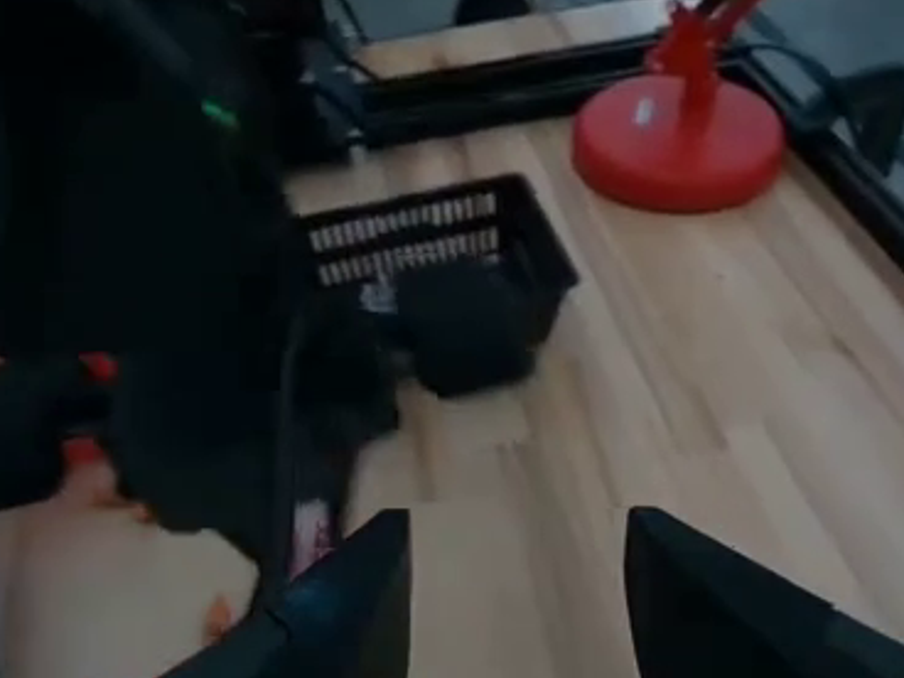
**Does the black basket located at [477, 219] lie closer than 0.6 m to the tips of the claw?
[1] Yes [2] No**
1

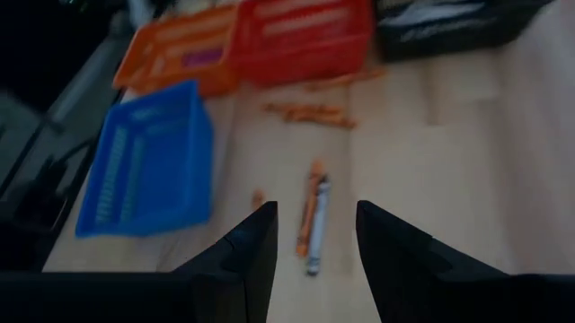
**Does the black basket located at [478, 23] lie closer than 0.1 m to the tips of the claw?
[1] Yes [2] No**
2

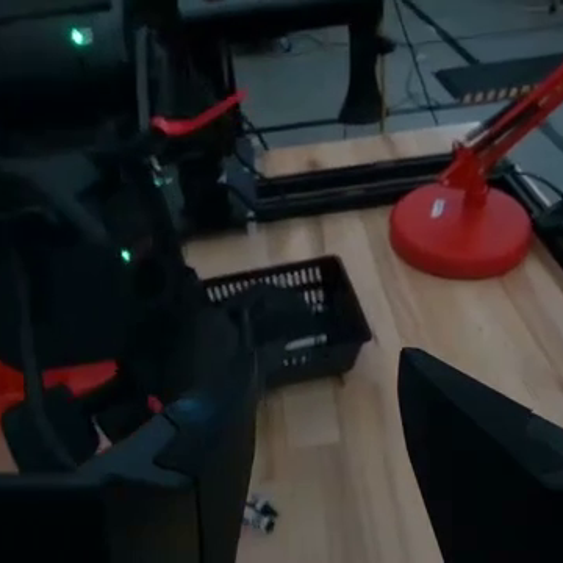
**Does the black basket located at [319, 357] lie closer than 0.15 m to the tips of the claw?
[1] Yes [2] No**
2

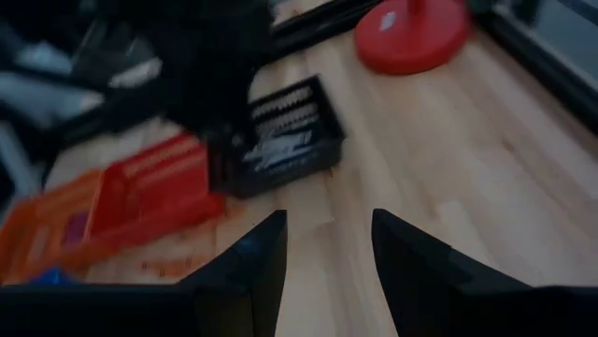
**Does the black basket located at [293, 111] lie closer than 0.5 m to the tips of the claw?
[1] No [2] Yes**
2

